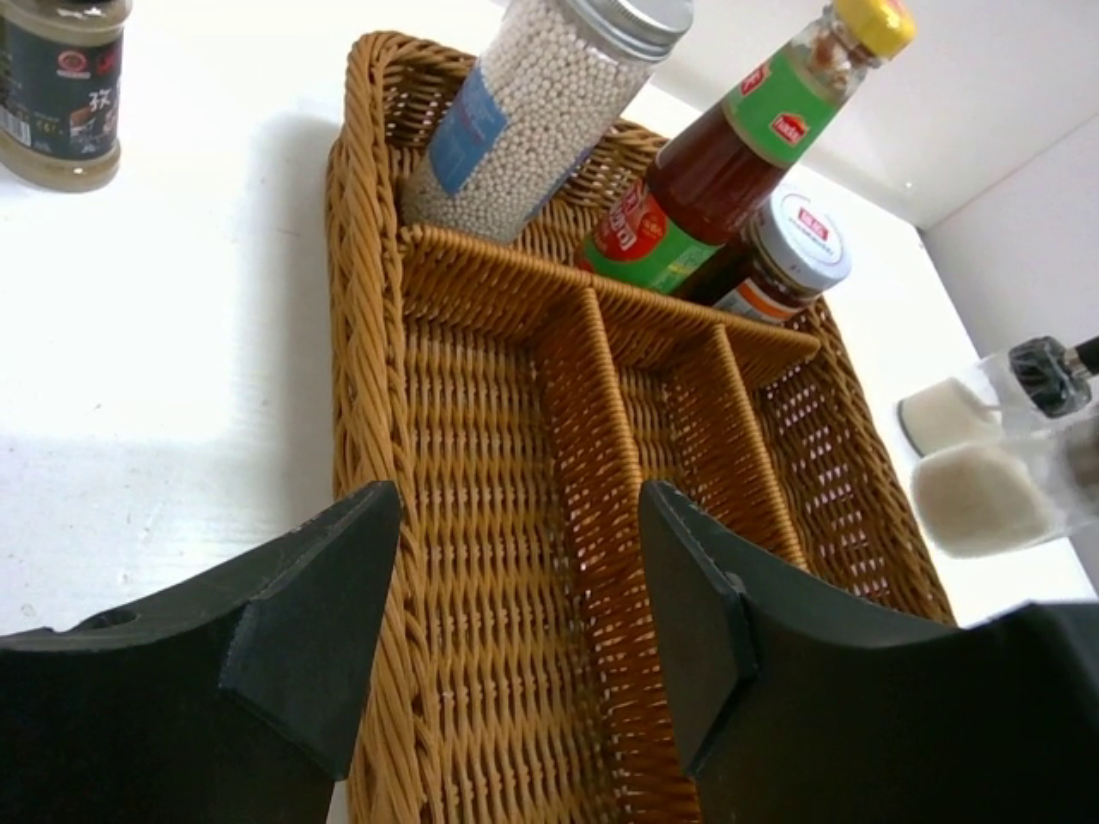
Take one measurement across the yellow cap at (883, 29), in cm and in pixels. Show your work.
True size ≈ 2.5 cm
Opposite edges: (849, 29), (916, 29)
Size in the image = 916 − 849 = 67 px
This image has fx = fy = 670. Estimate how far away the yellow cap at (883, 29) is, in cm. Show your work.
Depth = focal length × true size / size in the image = 670 × 2.5 / 67 = 25.0 cm
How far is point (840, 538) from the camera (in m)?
0.372
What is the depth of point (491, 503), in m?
0.285
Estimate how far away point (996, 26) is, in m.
0.586
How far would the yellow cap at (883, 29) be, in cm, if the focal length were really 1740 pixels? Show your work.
Depth = focal length × true size / size in the image = 1740 × 2.5 / 67 = 64.9 cm
